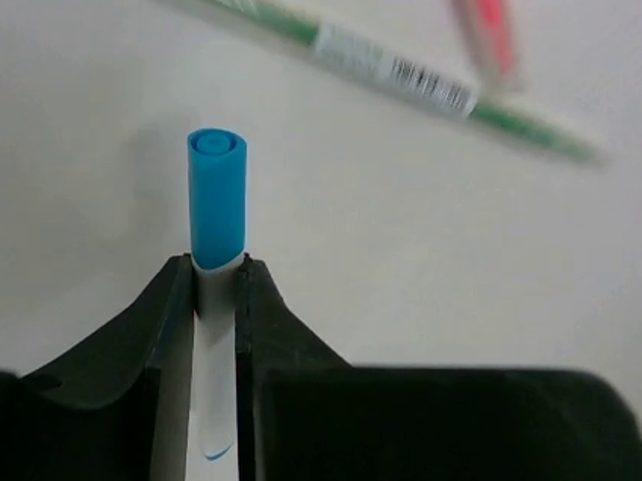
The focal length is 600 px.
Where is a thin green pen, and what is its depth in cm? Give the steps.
Pixel: (358, 56)
Endpoints: (356, 78), (372, 40)
Apparent span = sqrt((372 - 356)^2 + (78 - 40)^2) = 41 px
True span ≈ 1.0 cm
Depth = focal length * true span / apparent span = 600 * 1.0 / 41 = 14.6 cm
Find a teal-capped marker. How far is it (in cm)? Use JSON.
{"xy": [215, 150], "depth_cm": 12.0}
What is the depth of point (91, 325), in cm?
19.5
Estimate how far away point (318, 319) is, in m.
0.20
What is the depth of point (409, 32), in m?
0.15
